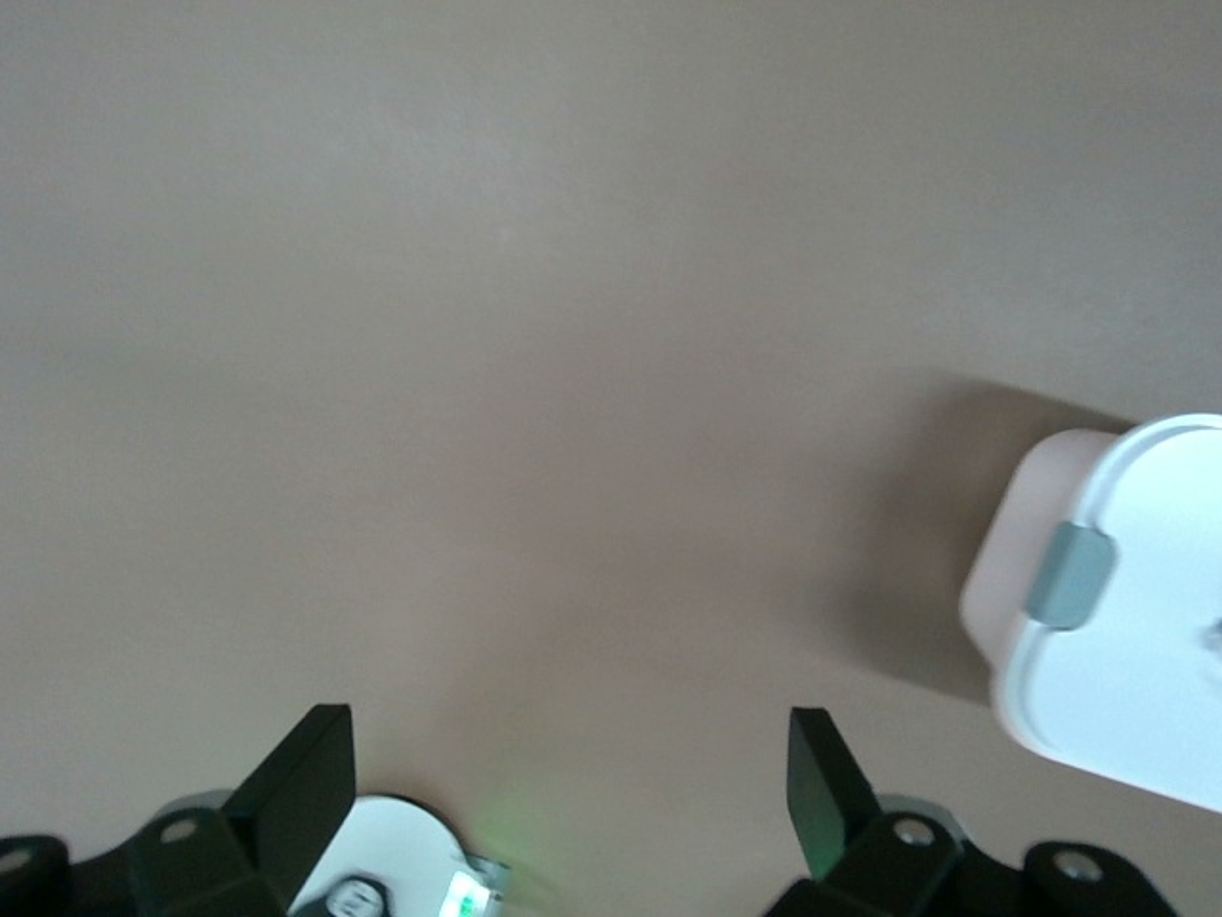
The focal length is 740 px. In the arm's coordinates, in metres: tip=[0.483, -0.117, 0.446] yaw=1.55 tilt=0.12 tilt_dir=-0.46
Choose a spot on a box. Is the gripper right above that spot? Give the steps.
Box: at (1117, 612)
Spot straight below the gripper: (633, 432)
Gap right in the picture ≈ 0.308 m
Gap up in the picture ≈ -0.094 m
Picture right, in the arm's axes = (cos(yaw), sin(yaw)) = (cos(1.55), sin(1.55)) = (0.021, 1.000)
Picture up, in the arm's axes = (-sin(yaw), cos(yaw)) = (-1.000, 0.021)
Move = gap right × picture right + gap up × picture up = 0.308 × (0.021, 1.000) + (-0.094) × (-1.000, 0.021) = (0.100, 0.306) m
Target = tip + move = (0.483, -0.117) + (0.100, 0.306) = (0.583, 0.189) m
Length of the move = √(0.100² + 0.306²) = 0.322 m
Lined up (within 0.02 m)? 0.322 ≥ 0.02, so no
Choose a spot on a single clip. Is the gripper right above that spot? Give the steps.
Single clip: at (1066, 574)
Spot straight below the gripper: (633, 432)
Gap right in the picture ≈ 0.269 m
Gap up in the picture ≈ -0.065 m
Picture right, in the arm's axes = (cos(yaw), sin(yaw)) = (cos(1.55), sin(1.55)) = (0.021, 1.000)
Picture up, in the arm's axes = (-sin(yaw), cos(yaw)) = (-1.000, 0.021)
Move = gap right × picture right + gap up × picture up = 0.269 × (0.021, 1.000) + (-0.065) × (-1.000, 0.021) = (0.071, 0.268) m
Target = tip + move = (0.483, -0.117) + (0.071, 0.268) = (0.554, 0.151) m
Length of the move = √(0.071² + 0.268²) = 0.277 m
Lined up (within 0.02 m)? 0.277 ≥ 0.02, so no
